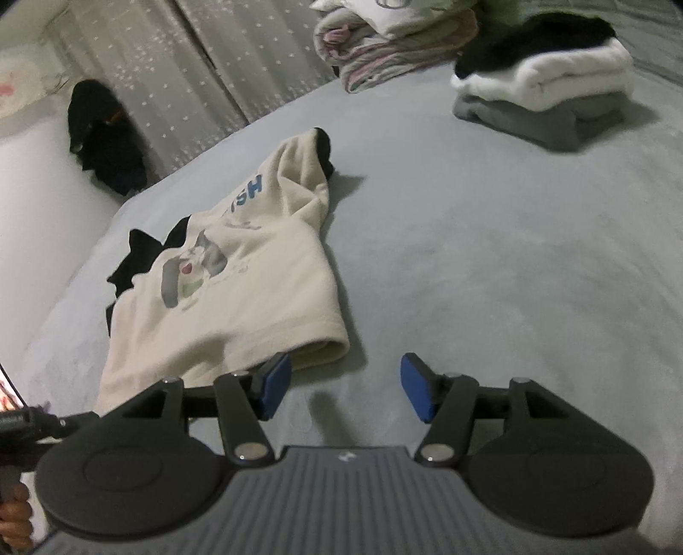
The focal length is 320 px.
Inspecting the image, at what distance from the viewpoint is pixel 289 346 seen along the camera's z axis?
17.9 centimetres

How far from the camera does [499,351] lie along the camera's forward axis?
0.458 feet

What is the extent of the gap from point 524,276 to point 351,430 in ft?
0.42

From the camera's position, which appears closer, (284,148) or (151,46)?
(284,148)

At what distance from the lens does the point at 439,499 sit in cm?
4.2

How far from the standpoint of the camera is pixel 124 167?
6.132 ft

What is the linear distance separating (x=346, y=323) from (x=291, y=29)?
2.39 m

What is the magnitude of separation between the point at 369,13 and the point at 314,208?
2.324ft

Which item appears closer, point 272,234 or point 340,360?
point 340,360

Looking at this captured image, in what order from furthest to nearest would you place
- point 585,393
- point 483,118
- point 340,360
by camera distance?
point 483,118 > point 340,360 > point 585,393

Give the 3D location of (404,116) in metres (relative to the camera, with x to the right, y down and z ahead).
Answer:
(0.093, -0.263, 0.443)

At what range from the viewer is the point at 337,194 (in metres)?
0.34

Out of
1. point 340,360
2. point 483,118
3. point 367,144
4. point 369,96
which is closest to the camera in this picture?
point 340,360

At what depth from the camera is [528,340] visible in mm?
136

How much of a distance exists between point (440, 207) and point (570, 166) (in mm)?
127

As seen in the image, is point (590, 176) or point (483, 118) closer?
point (590, 176)

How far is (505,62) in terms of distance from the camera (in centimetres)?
20.2

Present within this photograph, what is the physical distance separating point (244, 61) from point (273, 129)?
1.56 meters

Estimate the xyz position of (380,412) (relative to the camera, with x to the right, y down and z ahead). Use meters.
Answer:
(0.018, 0.063, 0.146)

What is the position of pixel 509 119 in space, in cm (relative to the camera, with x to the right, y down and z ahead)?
(17.2, -17.2, 26.6)

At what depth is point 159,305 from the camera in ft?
1.04

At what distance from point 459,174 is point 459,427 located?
25.5 cm

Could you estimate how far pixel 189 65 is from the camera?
1.73 metres
